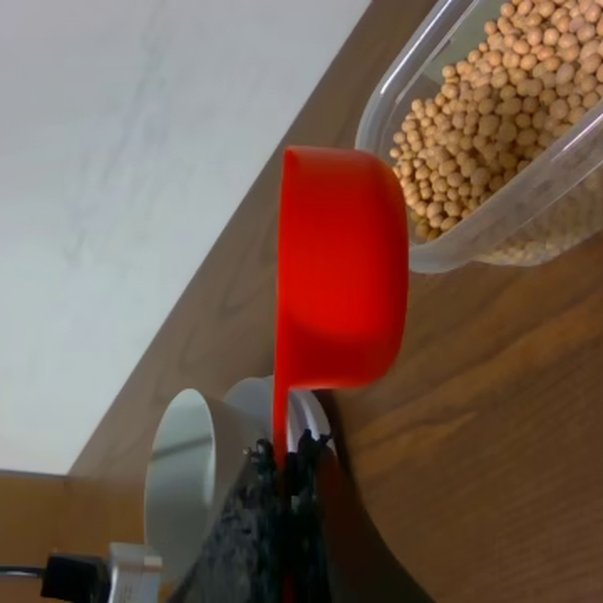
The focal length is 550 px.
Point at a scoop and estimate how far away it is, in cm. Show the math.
Location: (342, 226)
Edge pixels: (276, 306), (405, 310)
Size in pixels = √((405 − 276)² + (310 − 306)²) = 129 px
Actual size ≈ 2.4 cm
Depth = focal length × actual size ÷ size in pixels = 550 × 2.4 ÷ 129 = 10.2 cm
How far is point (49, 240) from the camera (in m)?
0.61
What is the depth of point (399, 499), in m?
0.29
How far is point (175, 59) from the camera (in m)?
0.47
